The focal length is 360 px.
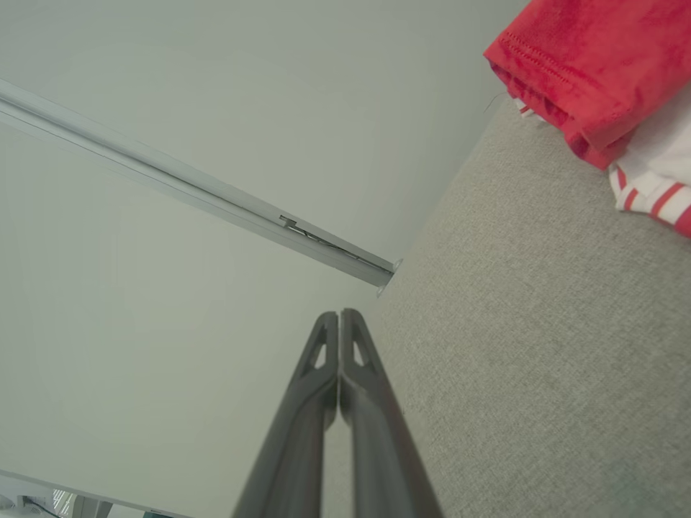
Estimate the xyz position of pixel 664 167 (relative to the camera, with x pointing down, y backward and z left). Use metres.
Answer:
(-0.045, -0.180, -0.156)

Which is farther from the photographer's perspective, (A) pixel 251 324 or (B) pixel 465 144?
(A) pixel 251 324

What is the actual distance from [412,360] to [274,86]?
53.5 centimetres

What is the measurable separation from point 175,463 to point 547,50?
114.9 centimetres

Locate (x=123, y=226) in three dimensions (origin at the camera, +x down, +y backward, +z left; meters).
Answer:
(-0.065, -0.693, 0.438)

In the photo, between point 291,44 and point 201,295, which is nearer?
point 291,44

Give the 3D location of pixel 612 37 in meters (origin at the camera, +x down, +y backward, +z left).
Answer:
(-0.112, -0.188, -0.135)

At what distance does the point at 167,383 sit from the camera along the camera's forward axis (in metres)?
0.83

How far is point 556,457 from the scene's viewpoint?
159 millimetres

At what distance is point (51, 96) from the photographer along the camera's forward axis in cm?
60.2

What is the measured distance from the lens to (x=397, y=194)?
0.72m

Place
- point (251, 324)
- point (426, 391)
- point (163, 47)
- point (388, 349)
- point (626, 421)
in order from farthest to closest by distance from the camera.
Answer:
point (251, 324), point (163, 47), point (388, 349), point (426, 391), point (626, 421)

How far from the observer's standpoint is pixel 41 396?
2.655ft

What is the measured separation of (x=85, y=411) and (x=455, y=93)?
1.10 m

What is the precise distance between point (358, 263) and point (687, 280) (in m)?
0.63

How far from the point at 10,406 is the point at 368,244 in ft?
3.18

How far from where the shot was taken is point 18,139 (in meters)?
0.62

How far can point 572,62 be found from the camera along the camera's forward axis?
0.20 m

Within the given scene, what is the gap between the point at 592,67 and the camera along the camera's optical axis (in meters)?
0.20

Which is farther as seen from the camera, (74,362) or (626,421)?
(74,362)

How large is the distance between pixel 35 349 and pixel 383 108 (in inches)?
35.96

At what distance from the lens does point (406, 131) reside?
2.225ft

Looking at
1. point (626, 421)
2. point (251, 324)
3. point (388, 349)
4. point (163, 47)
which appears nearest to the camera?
point (626, 421)
